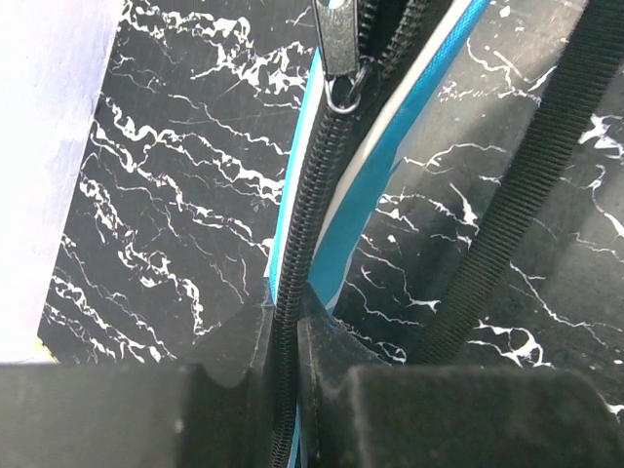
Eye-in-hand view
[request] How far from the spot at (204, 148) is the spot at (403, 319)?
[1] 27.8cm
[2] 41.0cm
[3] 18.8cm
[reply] [1]
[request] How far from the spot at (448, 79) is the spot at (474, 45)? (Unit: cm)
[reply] 2.9cm.
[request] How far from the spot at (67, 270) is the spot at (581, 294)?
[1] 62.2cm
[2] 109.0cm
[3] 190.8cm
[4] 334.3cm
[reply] [1]
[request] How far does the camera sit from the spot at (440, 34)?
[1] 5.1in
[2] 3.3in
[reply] [2]
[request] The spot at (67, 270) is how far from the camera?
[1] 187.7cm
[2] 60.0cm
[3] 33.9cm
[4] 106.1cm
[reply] [2]
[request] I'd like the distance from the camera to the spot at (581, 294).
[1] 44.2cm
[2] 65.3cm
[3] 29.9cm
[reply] [3]
